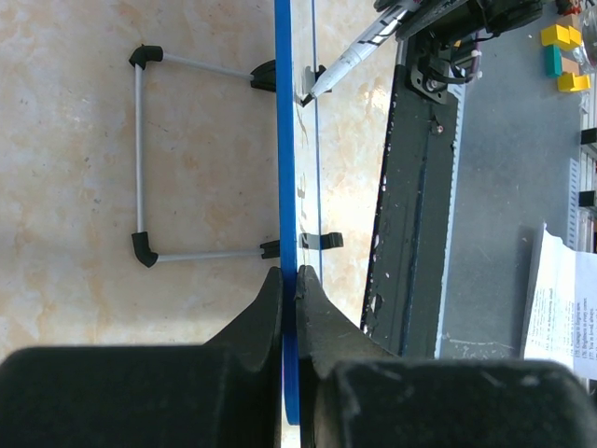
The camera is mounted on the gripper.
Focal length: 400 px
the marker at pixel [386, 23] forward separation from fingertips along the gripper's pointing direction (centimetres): 11
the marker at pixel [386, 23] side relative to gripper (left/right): right
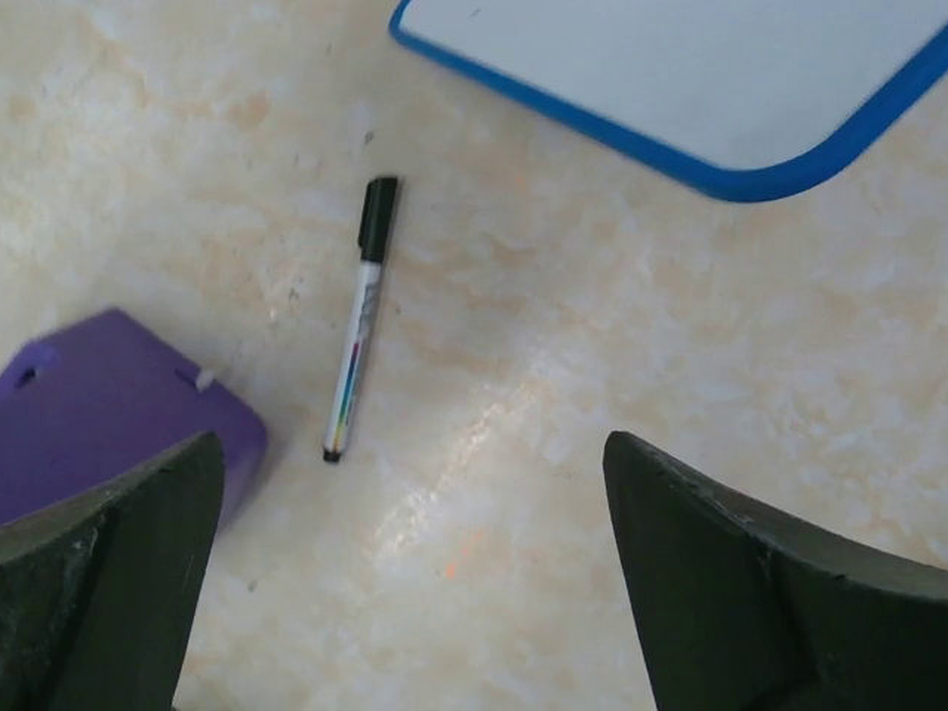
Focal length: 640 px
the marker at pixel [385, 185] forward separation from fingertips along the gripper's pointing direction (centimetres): 17
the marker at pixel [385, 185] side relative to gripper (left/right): left
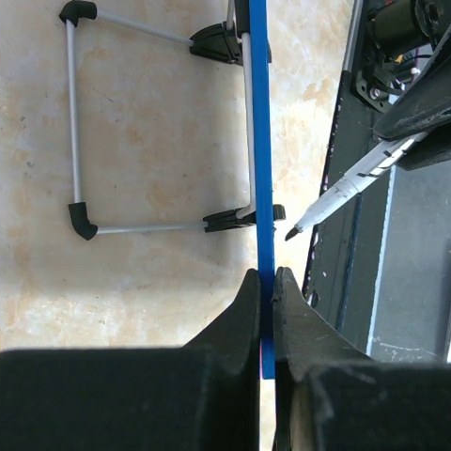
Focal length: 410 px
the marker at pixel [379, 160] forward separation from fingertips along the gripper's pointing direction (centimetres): 4
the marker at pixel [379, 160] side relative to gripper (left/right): right
